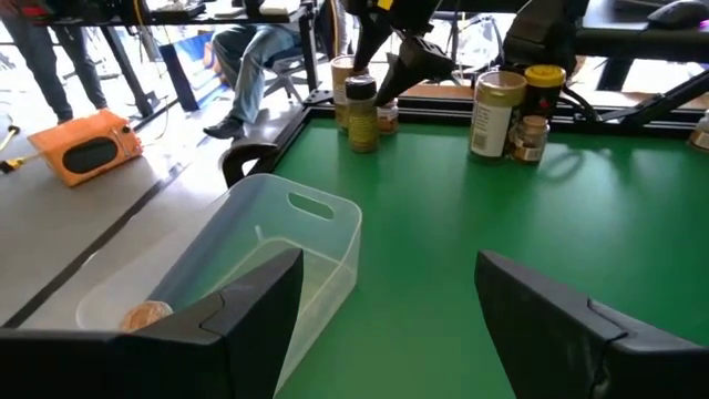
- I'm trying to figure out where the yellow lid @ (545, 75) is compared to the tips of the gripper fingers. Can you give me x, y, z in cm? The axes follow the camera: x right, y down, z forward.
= (22.2, -17.7, 33.1)
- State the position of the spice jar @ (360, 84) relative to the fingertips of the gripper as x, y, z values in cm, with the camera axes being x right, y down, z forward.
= (-0.6, -17.7, 36.9)
